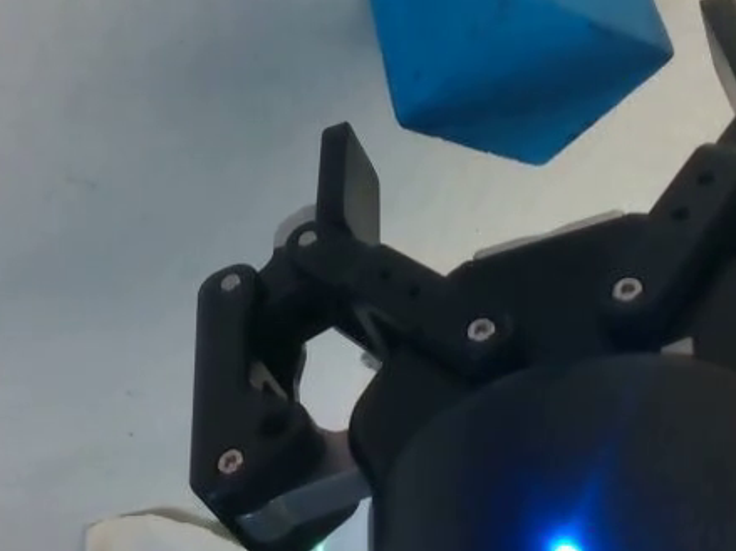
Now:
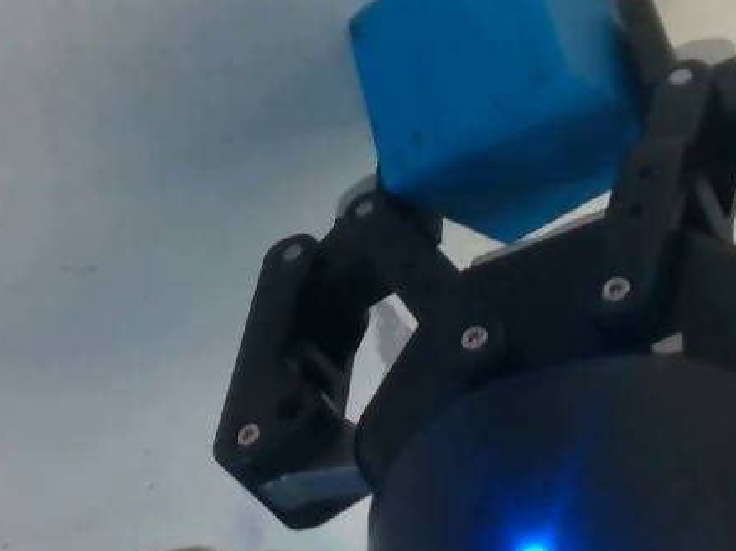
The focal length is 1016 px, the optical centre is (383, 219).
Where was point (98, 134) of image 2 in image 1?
[110, 40]
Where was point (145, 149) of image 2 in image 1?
[154, 60]
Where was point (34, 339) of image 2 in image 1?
[29, 258]
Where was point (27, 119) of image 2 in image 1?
[44, 17]
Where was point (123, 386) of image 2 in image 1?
[111, 319]
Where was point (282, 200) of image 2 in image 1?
[282, 128]
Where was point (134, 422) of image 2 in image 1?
[119, 361]
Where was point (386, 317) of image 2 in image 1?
hidden
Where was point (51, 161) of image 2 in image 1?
[63, 64]
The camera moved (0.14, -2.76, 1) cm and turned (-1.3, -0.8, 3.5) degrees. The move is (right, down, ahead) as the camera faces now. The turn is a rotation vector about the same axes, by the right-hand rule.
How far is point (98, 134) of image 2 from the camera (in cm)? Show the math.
Same point in image 1: (110, 40)
Lens distortion: small
With the camera's turn undone = (110, 40) rotated by (1.3, 0.8, -3.5) degrees = (113, 33)
Disparity in y = 33 − 134 = -101 px
Pixels from centre = 33 − 219 = -186 px
Depth = (focal length × move down − pixels from centre × move ahead) ÷ disparity = (1016 × (-2.76) − (-186) × 1) ÷ (-101) = (-2804.16 − (-186)) ÷ (-101) = -2618.16 ÷ (-101) = 25.9 cm
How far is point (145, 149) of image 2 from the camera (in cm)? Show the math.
Same point in image 1: (154, 60)
Lens distortion: small
With the camera's turn undone = (154, 60) rotated by (1.3, 0.8, -3.5) degrees = (158, 51)
Disparity in y = 51 − 149 = -98 px
Pixels from centre = 51 − 219 = -168 px
Depth = (focal length × move down − pixels from centre × move ahead) ÷ disparity = (1016 × (-2.76) − (-168) × 1) ÷ (-98) = (-2804.16 − (-168)) ÷ (-98) = -2636.16 ÷ (-98) = 26.9 cm
